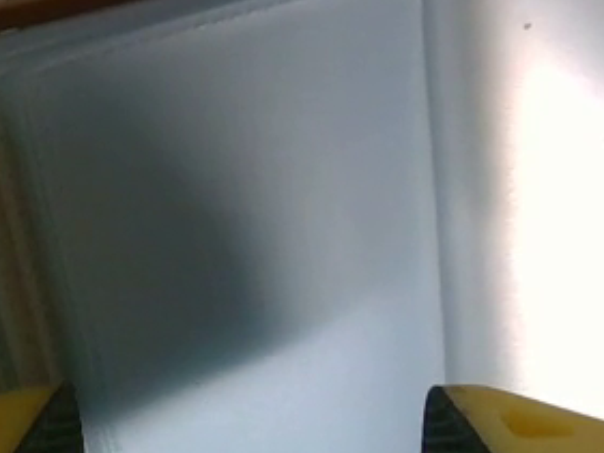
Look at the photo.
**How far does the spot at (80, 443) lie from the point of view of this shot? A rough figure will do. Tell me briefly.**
Around 4 in.

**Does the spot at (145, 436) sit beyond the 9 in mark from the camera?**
No

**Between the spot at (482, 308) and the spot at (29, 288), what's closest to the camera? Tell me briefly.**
It looks like the spot at (29, 288) is nearer.

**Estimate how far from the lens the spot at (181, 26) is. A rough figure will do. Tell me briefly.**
About 4 in.

